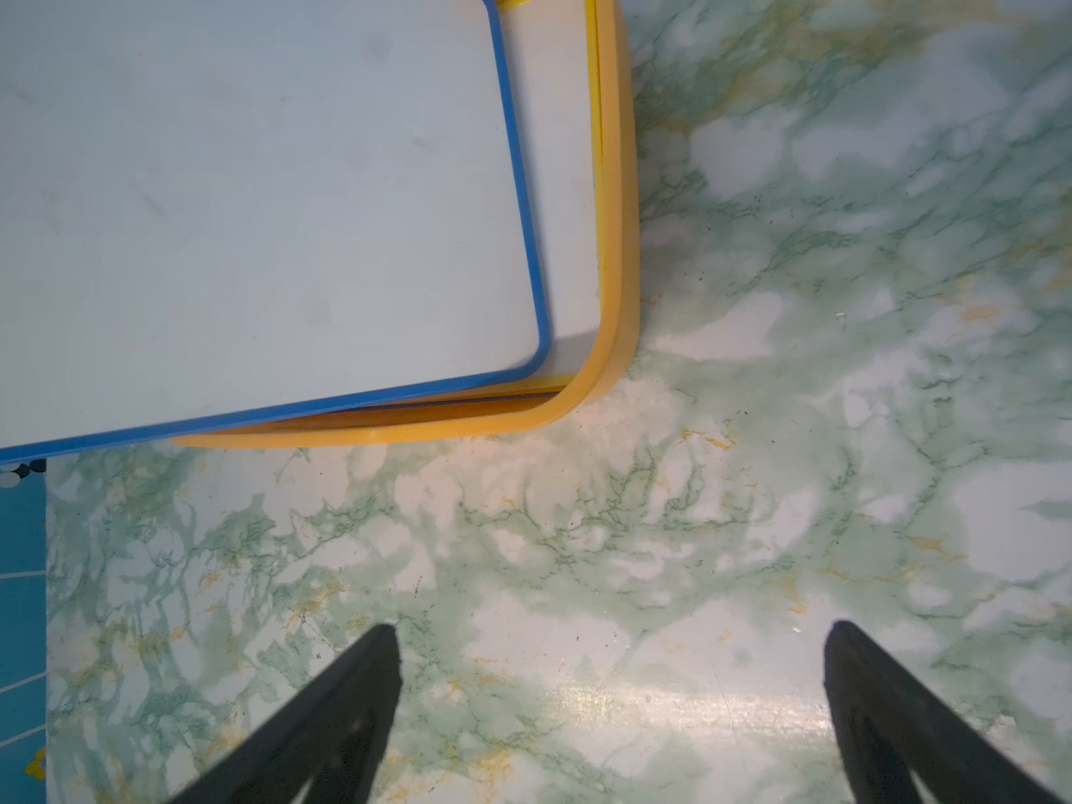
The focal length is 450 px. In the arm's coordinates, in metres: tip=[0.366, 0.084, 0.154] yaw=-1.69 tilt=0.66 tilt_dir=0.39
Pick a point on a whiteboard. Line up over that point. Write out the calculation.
Whiteboard: pixel (233, 236)
Spot straight below the gripper: (697, 530)
Offset right in the picture ≈ -0.171 m
Offset up in the picture ≈ 0.121 m
Picture right, in the arm's axes = (cos(yaw), sin(yaw)) = (cos(-1.69), sin(-1.69)) = (-0.119, -0.993)
Picture up, in the arm's axes = (-sin(yaw), cos(yaw)) = (0.993, -0.119)
Move = offset right × picture right + offset up × picture up = -0.171 × (-0.119, -0.993) + 0.121 × (0.993, -0.119) = (0.141, 0.155) m
New position = tip + move = (0.366, 0.084) + (0.141, 0.155) = (0.507, 0.239) m
Distance to move = √(0.141² + 0.155²) = 0.210 m
Already lined up (within 0.02 m)? 0.210 ≥ 0.02, so no
